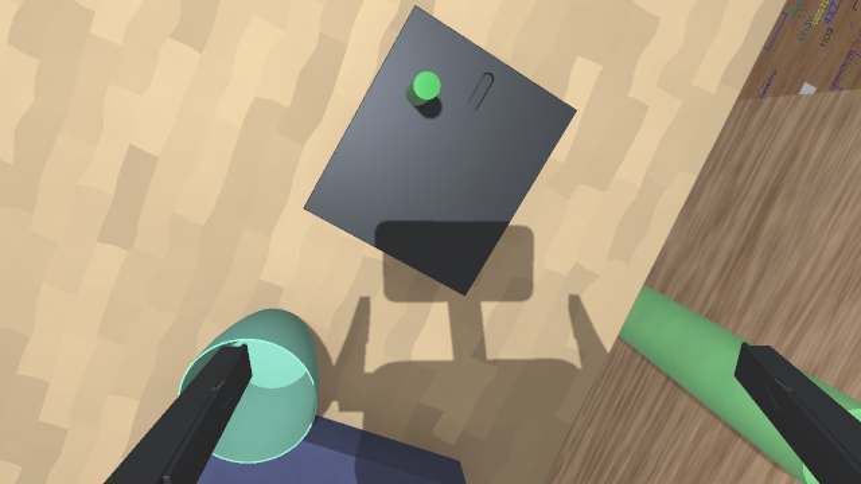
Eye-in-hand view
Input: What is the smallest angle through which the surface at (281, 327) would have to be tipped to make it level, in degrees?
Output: 84°
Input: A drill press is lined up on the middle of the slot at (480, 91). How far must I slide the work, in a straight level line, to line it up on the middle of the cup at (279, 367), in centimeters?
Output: 24 cm
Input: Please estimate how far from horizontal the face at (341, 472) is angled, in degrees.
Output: 0°
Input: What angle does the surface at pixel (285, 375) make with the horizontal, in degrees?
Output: 0°
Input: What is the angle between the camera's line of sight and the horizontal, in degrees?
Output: 77°
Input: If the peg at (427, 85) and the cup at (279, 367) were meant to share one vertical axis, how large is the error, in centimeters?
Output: 21 cm
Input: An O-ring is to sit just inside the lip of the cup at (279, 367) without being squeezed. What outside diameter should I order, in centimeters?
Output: 8 cm
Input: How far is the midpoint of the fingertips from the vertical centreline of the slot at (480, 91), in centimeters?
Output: 9 cm
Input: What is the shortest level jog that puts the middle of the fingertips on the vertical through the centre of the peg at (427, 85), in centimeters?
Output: 7 cm
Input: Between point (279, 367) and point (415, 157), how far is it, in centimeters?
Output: 20 cm
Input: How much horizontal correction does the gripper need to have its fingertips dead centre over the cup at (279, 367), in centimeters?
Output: 15 cm
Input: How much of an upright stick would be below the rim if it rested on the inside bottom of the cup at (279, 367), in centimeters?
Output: 8 cm
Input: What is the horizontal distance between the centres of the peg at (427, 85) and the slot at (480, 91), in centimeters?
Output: 4 cm
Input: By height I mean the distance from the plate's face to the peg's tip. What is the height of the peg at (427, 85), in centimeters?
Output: 6 cm
